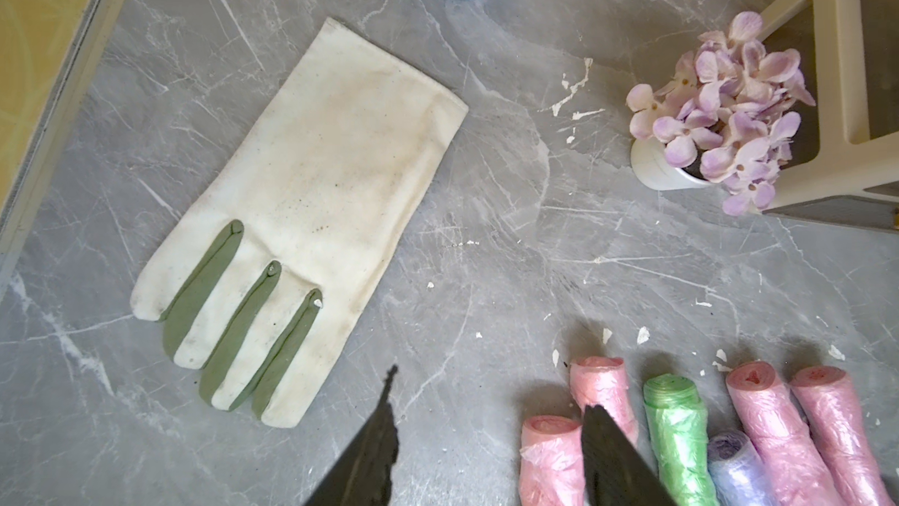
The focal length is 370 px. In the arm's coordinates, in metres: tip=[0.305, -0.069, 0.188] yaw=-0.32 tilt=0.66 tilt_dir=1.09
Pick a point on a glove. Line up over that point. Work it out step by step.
Glove: at (259, 280)
Going straight down, the gripper lands at: (454, 339)
Error right in the image ≈ -0.135 m
Error up in the image ≈ 0.039 m
Image right, in the arm's axes = (cos(yaw), sin(yaw)) = (cos(-0.32), sin(-0.32)) = (0.949, -0.315)
Image up, in the arm's axes = (-sin(yaw), cos(yaw)) = (0.315, 0.949)
Move = error right × image right + error up × image up = -0.135 × (0.949, -0.315) + 0.039 × (0.315, 0.949) = (-0.116, 0.080) m
Goal = tip + move = (0.305, -0.069) + (-0.116, 0.080) = (0.189, 0.011) m
Length of the move = √((-0.116)² + 0.080²) = 0.141 m
Lined up before moving (within 0.02 m)? 0.141 ≥ 0.02, so no
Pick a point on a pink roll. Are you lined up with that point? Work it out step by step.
Pink roll: at (824, 393)
Going straight down, the gripper lands at: (454, 339)
Error right in the image ≈ 0.261 m
Error up in the image ≈ -0.036 m
Image right, in the arm's axes = (cos(yaw), sin(yaw)) = (cos(-0.32), sin(-0.32)) = (0.949, -0.315)
Image up, in the arm's axes = (-sin(yaw), cos(yaw)) = (0.315, 0.949)
Move = error right × image right + error up × image up = 0.261 × (0.949, -0.315) + (-0.036) × (0.315, 0.949) = (0.236, -0.116) m
Goal = tip + move = (0.305, -0.069) + (0.236, -0.116) = (0.541, -0.185) m
Length of the move = √(0.236² + (-0.116)²) = 0.263 m
Lined up (within 0.02 m)? 0.263 ≥ 0.02, so no
